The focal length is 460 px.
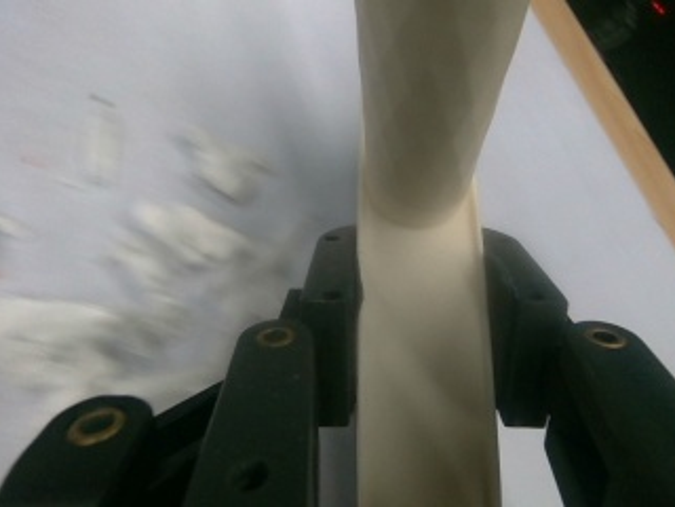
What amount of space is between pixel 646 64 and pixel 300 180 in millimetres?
1734

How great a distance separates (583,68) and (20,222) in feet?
1.15

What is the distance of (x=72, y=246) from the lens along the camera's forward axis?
13.4 cm

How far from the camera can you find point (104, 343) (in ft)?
0.42

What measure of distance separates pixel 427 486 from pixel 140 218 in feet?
0.37

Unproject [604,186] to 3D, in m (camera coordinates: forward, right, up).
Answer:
(0.252, 0.155, 0.038)

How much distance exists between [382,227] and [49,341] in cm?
9.0

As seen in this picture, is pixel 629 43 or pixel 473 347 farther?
pixel 629 43

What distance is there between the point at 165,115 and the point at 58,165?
0.123 feet

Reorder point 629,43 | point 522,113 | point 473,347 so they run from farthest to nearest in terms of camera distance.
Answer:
point 629,43, point 522,113, point 473,347

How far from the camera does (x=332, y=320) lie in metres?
0.08

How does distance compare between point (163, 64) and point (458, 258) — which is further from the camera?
point (163, 64)

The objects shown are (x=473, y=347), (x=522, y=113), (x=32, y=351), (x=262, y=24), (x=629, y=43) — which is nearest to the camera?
(x=473, y=347)

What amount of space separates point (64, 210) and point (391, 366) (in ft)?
0.35

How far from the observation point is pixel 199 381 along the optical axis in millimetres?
132

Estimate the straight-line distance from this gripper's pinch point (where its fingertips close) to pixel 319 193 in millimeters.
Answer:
73

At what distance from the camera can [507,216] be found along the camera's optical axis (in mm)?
209

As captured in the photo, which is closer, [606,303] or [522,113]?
[606,303]

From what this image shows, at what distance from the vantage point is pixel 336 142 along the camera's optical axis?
0.19 metres

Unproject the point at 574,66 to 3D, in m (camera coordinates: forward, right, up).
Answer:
(0.314, 0.171, 0.134)

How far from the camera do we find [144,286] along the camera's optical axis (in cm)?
13.7

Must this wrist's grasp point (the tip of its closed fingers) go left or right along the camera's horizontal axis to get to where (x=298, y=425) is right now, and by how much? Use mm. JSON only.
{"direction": "left", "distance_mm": 23}

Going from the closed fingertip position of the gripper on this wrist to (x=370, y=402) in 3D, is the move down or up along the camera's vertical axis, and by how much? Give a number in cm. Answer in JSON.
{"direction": "down", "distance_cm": 2.0}

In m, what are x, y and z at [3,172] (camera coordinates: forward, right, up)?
(0.135, -0.092, 0.023)

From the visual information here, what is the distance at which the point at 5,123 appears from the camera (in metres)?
0.14

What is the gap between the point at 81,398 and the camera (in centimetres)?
12.0

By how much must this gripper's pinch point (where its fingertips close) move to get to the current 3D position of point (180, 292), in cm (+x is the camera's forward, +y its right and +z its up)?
(2.9, -6.5, -0.5)
